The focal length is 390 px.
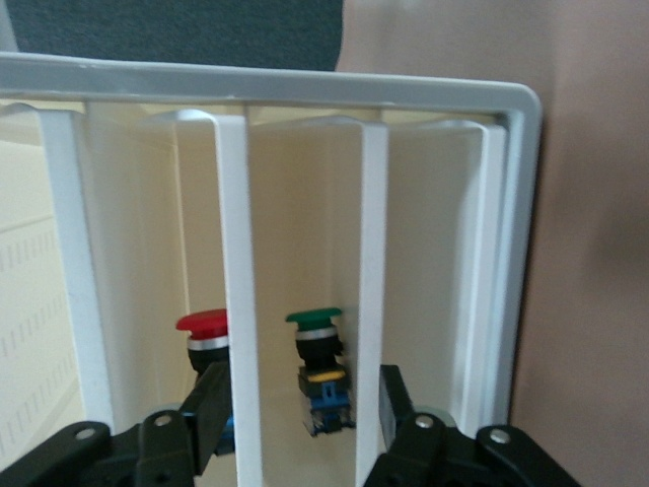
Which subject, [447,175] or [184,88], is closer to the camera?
[184,88]

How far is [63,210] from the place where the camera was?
15.8cm

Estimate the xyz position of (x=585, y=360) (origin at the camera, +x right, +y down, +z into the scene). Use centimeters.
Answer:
(12.2, 5.3, 18.4)

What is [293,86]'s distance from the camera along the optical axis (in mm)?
166

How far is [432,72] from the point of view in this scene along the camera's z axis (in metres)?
0.312

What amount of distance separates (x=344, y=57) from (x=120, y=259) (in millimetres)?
448

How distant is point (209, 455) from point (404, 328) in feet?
0.578

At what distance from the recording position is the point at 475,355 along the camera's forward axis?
0.232 m

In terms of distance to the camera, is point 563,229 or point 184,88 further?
point 563,229

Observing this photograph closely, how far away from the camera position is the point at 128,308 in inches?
8.03

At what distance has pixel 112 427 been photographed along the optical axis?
7.18 inches

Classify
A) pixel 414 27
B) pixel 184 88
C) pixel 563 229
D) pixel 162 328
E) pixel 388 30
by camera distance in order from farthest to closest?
1. pixel 388 30
2. pixel 414 27
3. pixel 162 328
4. pixel 563 229
5. pixel 184 88

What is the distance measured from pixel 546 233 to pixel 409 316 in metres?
0.107

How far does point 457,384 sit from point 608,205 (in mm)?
135

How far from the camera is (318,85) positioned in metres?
0.169

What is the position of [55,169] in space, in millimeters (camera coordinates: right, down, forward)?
(-107, -31, 153)

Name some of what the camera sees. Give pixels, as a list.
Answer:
- drawer (305,305)

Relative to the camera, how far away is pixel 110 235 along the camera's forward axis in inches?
7.26
